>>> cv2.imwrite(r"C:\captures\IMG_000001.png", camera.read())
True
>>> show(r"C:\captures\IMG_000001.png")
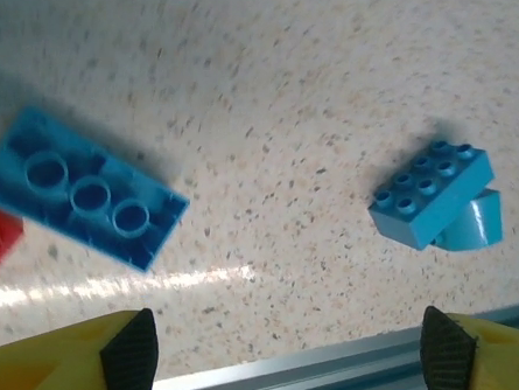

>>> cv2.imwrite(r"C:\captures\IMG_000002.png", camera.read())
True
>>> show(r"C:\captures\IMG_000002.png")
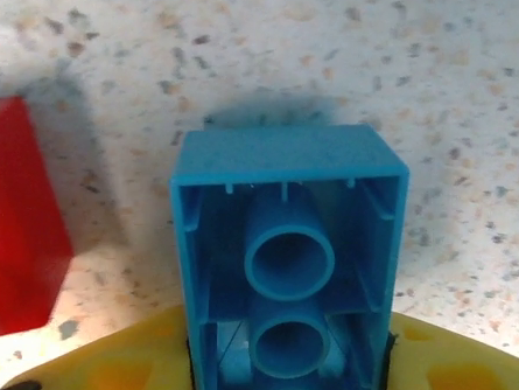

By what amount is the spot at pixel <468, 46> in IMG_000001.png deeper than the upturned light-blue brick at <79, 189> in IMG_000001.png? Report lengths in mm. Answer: That's about 97 mm.
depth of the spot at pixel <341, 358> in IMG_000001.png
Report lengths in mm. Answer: I'd say 263 mm.
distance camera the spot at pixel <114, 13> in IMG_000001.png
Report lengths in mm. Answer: 168 mm.
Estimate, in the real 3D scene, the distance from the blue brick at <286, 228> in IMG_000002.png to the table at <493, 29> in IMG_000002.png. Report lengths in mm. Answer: 57 mm
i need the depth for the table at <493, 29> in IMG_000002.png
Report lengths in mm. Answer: Depth: 81 mm.
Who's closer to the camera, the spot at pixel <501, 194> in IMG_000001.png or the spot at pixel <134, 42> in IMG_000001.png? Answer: The spot at pixel <134, 42> in IMG_000001.png, I think.
